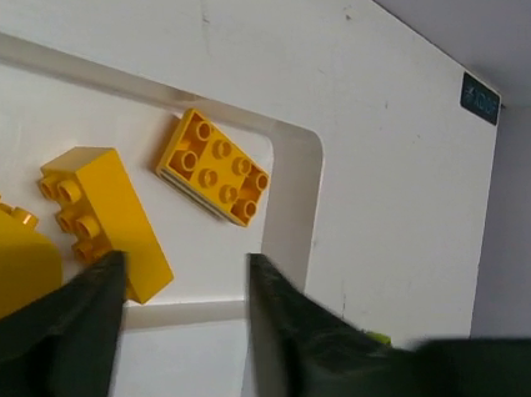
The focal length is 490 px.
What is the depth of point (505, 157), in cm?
60.2
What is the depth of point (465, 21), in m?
0.375
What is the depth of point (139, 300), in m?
0.203
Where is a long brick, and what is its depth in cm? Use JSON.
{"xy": [108, 222], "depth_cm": 18.8}
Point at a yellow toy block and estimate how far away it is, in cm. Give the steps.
Location: (211, 166)
Endpoints: (195, 200), (233, 142)
Size in pixels = sqrt((233 - 195)^2 + (200 - 142)^2) = 69 px
True size ≈ 3.3 cm
Distance = focal length * true size / size in pixels = 490 * 3.3 / 69 = 23.4 cm
